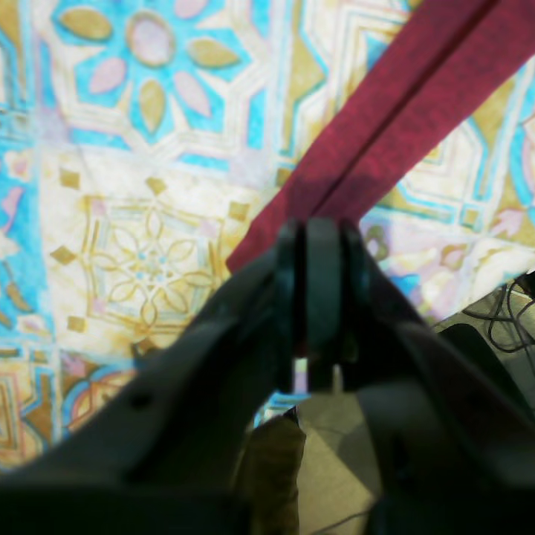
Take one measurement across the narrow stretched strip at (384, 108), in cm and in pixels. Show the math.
Real span ≈ 3.5 cm
Edges: (360, 83), (427, 153)
Apparent span = √((427 - 360)² + (153 - 83)²) = 97 px
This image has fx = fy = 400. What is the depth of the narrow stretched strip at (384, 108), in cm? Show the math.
Distance = focal length · real span / apparent span = 400 · 3.5 / 97 = 14.4 cm
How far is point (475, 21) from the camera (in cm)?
13.5
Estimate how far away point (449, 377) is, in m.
0.07
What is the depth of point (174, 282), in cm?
17.4
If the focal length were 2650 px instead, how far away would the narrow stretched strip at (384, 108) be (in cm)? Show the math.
Distance = focal length · real span / apparent span = 2650 · 3.5 / 97 = 95.6 cm
